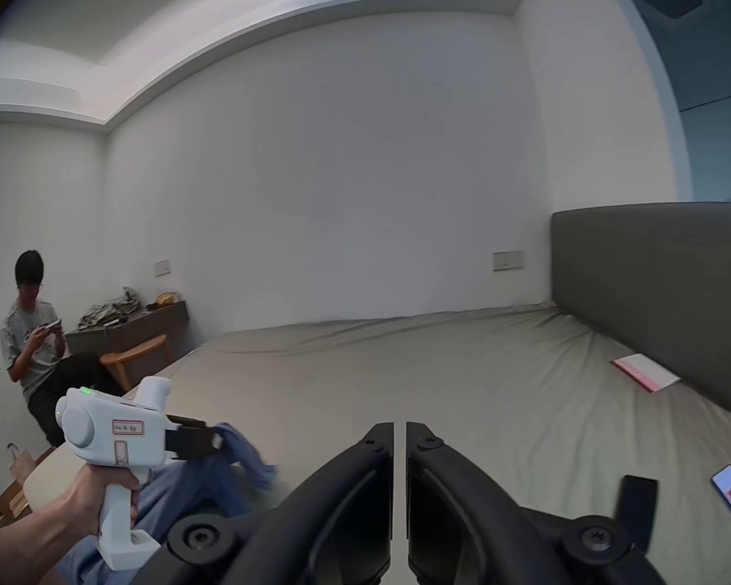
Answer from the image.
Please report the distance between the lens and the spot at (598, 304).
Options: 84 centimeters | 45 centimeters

84 centimeters

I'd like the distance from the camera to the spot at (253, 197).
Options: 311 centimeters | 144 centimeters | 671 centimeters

144 centimeters

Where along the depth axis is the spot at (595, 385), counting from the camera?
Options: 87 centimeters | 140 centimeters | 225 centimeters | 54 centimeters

54 centimeters

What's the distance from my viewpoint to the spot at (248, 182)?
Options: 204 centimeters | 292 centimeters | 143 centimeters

143 centimeters

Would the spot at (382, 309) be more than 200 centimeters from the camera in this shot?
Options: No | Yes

No

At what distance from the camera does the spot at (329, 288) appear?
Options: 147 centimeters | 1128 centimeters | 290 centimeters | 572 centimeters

147 centimeters

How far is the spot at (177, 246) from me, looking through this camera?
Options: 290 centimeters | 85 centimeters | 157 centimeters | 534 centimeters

157 centimeters

